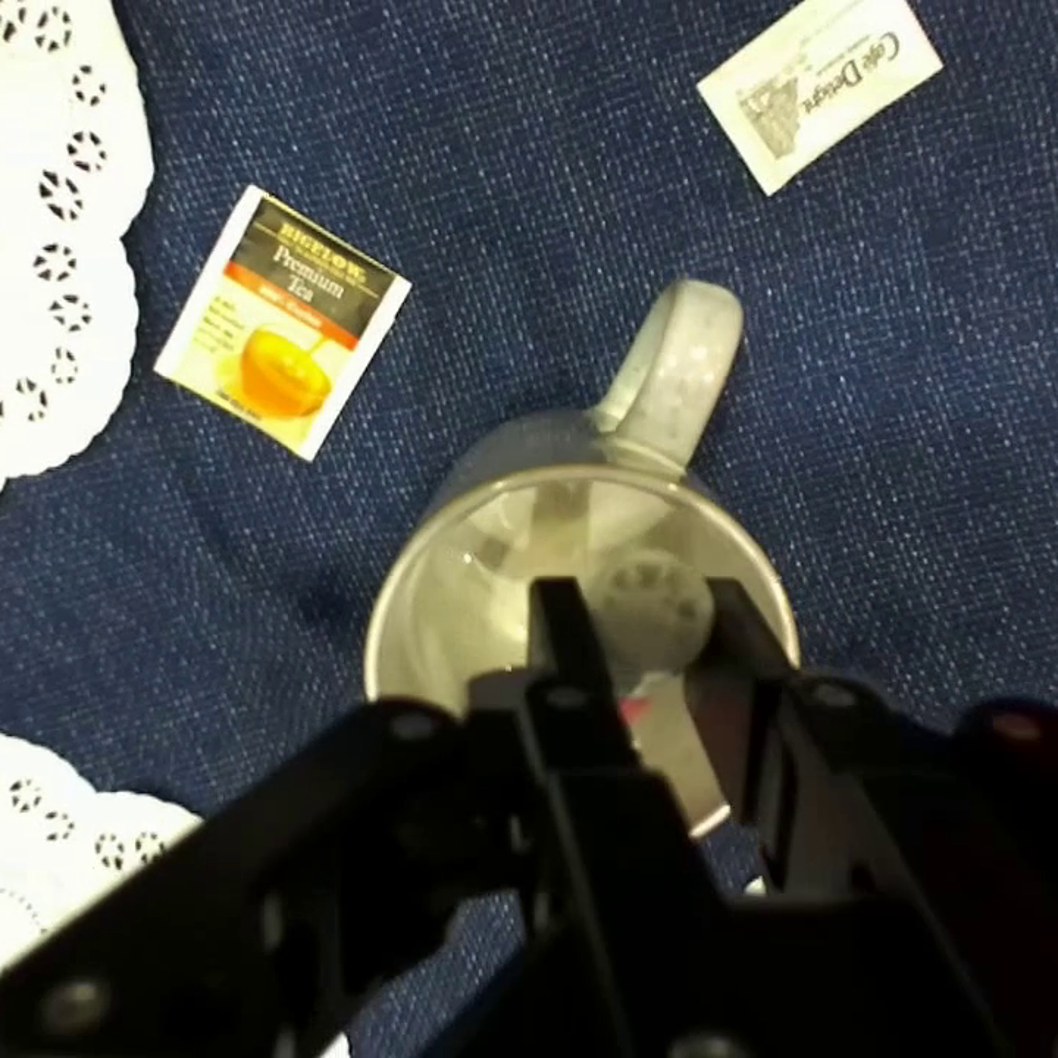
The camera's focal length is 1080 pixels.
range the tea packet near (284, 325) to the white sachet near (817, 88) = 167mm.
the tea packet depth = 328mm.
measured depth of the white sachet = 303mm.
